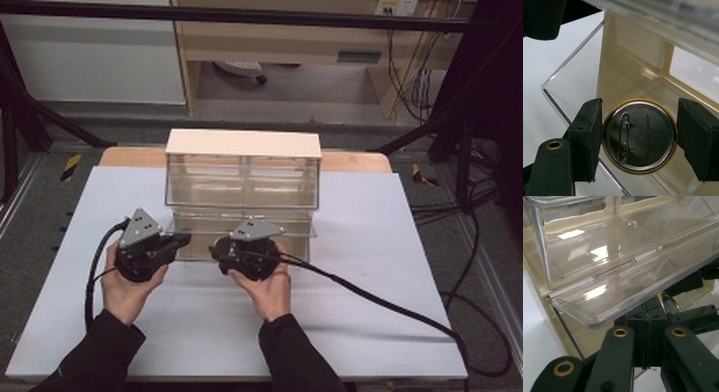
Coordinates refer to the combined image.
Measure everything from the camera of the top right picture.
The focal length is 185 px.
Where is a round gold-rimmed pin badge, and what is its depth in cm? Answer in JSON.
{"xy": [640, 136], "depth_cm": 8.8}
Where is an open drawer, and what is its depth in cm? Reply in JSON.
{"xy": [573, 84], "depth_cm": 27.7}
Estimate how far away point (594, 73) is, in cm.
29.5
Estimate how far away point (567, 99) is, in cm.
25.4
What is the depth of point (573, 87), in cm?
27.3
